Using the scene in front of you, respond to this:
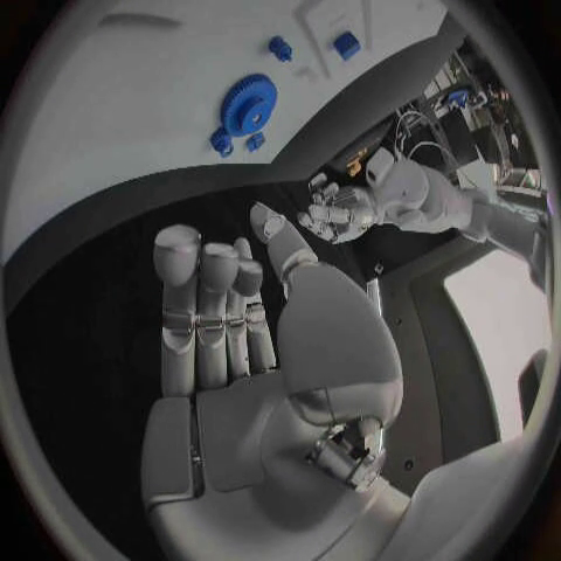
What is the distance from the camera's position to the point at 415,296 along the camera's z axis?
1.746m

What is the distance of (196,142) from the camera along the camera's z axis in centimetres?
12.6

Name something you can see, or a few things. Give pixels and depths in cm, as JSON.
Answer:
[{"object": "gear", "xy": [247, 104], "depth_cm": 10.8}]

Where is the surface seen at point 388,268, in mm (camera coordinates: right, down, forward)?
(1968, -165, 2353)

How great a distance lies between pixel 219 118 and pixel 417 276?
2875 millimetres

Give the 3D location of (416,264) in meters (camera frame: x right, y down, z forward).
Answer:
(2.329, -0.203, 2.000)

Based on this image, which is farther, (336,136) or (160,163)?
(336,136)

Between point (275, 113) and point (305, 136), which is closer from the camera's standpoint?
point (275, 113)

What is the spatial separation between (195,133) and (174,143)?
0.022m

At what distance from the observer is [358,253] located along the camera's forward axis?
245.6 centimetres

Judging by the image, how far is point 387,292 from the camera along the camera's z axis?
2.180m

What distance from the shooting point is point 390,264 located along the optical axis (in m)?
2.307

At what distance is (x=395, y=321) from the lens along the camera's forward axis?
178.9 centimetres

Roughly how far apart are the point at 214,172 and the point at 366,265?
2873mm

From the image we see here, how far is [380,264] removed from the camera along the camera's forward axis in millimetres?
2401

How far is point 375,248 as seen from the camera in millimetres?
2306

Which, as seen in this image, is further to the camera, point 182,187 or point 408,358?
point 408,358

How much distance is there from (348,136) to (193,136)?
49.9 centimetres
